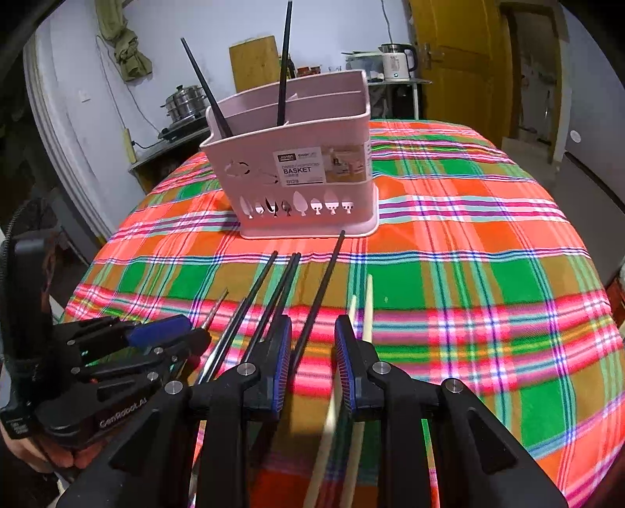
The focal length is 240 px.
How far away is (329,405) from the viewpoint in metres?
0.124

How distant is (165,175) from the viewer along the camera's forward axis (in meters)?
1.285

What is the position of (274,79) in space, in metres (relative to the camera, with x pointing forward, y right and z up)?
(1.211, -0.235, 1.175)

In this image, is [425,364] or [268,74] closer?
[425,364]

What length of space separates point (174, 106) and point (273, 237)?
4.620 ft

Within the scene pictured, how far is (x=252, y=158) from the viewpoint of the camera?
0.592ft

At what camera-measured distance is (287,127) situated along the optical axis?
0.501 feet

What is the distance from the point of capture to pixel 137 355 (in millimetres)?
113

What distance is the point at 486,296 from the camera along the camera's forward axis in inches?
5.61

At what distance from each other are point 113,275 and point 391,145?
463mm

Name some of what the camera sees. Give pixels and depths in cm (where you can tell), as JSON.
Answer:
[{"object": "yellow door", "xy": [461, 59]}, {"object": "pink utensil basket", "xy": [297, 176], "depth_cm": 18.7}]

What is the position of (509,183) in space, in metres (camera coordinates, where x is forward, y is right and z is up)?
(0.218, 0.255, 0.101)

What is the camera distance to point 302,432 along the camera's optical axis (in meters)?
0.115

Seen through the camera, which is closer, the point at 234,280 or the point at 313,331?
the point at 313,331

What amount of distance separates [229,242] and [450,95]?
1680 mm

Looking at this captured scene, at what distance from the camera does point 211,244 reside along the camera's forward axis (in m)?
0.255

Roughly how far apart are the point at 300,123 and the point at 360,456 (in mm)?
212
